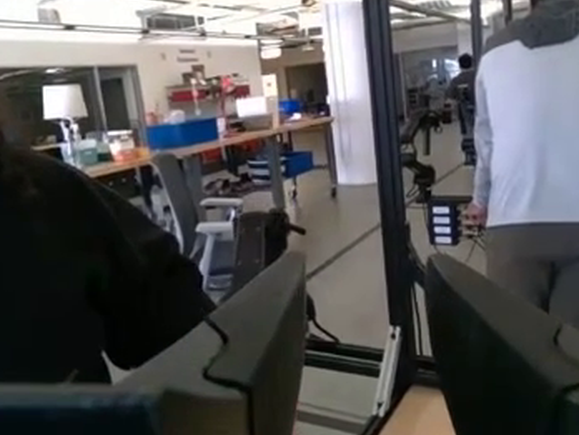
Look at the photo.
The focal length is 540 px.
1. Compute the depth of the spot at pixel (401, 329) in camera coordinates. Report lengths in feet. No need to be exact.
3 ft
2. I need to know which of the spot at pixel (356, 327) and the spot at pixel (418, 37) is farther from the camera.
a. the spot at pixel (356, 327) b. the spot at pixel (418, 37)
b.
3. Tell me how far it is between the spot at pixel (418, 37) and the spot at pixel (355, 169).
a. 5 ft b. 3 ft c. 14 ft d. 8 ft
a.
4. Straight-line distance, the spot at pixel (202, 375) to the spot at pixel (356, 327)?
a. 1 ft b. 3 ft c. 5 ft d. 10 ft
d.
5. What's the range from the camera to the spot at pixel (355, 169)?
a. 9 ft b. 19 ft c. 13 ft
b.
